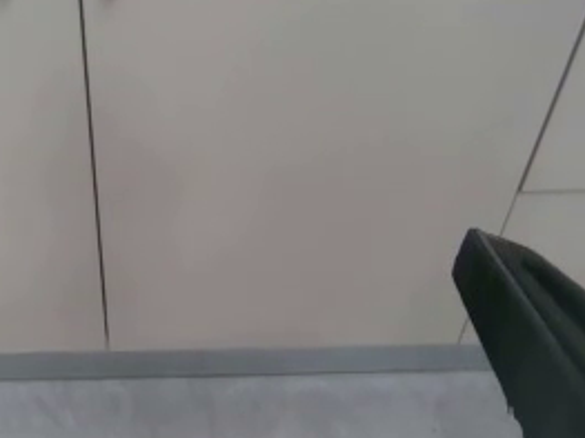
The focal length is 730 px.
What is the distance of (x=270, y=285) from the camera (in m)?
0.809

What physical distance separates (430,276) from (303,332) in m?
0.156

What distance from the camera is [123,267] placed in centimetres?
75.4

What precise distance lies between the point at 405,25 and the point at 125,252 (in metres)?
0.340

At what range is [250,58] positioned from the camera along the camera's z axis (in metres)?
0.632

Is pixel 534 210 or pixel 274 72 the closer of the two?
pixel 274 72

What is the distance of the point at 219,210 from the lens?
73.0cm

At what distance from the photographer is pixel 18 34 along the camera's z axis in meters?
0.572

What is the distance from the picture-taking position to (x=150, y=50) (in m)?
0.608

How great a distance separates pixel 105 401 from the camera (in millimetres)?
912

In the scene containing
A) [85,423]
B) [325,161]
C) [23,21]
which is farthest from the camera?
[85,423]

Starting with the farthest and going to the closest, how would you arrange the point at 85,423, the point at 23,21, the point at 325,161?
the point at 85,423, the point at 325,161, the point at 23,21

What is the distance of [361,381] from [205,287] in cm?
30.5

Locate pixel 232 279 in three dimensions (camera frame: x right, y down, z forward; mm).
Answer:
(-67, 66, 795)

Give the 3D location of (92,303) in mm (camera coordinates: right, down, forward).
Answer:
(-223, 93, 779)

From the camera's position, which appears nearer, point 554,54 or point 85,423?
point 554,54

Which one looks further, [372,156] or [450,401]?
[450,401]

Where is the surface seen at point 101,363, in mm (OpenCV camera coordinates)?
(-253, 192, 923)

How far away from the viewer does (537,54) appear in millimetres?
685

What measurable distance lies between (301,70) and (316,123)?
57 mm

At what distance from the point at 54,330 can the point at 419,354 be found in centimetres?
48.5

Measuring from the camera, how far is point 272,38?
625 millimetres

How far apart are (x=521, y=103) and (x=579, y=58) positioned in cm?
5.6
